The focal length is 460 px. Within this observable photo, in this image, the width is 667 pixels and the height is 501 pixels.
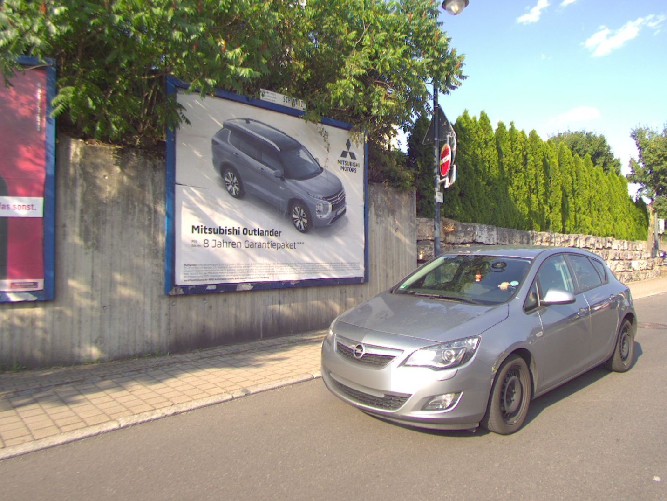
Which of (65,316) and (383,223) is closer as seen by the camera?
(65,316)

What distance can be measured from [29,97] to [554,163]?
49.8 ft

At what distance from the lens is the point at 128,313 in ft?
19.1

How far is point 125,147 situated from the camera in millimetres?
5823

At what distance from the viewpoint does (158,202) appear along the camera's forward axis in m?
6.01

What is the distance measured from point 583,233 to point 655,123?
13018 mm

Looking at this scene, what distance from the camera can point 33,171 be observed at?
5449 millimetres

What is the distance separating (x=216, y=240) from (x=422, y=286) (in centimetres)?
297

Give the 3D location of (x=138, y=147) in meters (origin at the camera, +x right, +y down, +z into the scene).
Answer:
(-2.49, -1.26, 5.90)

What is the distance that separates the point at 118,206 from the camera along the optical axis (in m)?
5.77

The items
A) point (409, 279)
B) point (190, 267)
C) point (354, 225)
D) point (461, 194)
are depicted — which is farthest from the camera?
point (461, 194)

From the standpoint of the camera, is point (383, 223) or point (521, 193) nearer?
point (383, 223)

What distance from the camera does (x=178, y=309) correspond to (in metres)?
6.15

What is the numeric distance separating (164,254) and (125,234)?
1.72 feet

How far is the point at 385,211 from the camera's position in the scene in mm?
8957

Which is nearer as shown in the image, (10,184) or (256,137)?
(10,184)

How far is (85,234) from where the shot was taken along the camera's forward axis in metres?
5.66

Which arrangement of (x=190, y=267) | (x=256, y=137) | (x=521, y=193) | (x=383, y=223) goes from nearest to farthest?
(x=190, y=267) → (x=256, y=137) → (x=383, y=223) → (x=521, y=193)

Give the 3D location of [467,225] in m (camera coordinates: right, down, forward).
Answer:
(3.25, -0.59, 11.11)

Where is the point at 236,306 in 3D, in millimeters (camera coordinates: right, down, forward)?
(-1394, 774, 6717)

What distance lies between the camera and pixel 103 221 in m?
5.74

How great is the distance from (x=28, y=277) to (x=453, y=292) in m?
4.79

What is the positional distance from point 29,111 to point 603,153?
122ft
